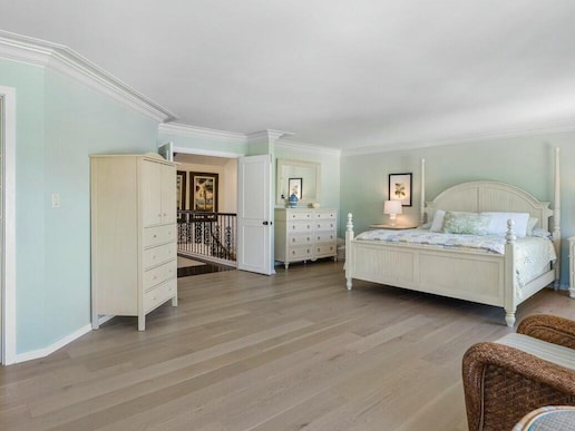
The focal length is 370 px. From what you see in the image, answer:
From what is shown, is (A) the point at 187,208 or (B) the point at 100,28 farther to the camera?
(A) the point at 187,208

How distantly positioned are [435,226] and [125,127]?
15.0ft

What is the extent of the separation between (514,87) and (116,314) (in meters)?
4.43

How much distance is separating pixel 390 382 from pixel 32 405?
221cm

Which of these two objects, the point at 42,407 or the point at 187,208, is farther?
the point at 187,208

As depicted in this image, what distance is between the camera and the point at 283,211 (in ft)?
21.4

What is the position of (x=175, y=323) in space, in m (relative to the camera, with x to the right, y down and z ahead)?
(-1.10, 1.07, 3.63)

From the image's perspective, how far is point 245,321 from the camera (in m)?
3.69

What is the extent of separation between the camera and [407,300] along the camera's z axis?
14.7 ft

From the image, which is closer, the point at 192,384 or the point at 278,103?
the point at 192,384

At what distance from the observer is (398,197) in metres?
6.92

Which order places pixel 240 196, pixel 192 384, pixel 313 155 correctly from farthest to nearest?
pixel 313 155 > pixel 240 196 > pixel 192 384

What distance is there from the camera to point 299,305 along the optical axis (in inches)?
166

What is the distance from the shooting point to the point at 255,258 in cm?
612

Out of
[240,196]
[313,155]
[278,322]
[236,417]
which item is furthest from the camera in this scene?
[313,155]

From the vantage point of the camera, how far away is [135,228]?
11.4 feet

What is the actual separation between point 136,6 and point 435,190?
18.1ft

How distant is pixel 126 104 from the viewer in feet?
13.1

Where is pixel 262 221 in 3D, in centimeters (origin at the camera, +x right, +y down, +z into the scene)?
(-40, 9, 595)

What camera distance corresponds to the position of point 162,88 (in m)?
3.73

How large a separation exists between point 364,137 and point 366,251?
2.36 m

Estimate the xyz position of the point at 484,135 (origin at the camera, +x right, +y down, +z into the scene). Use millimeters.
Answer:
(3104, -1265, 5731)

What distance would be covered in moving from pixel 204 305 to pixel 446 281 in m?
2.76
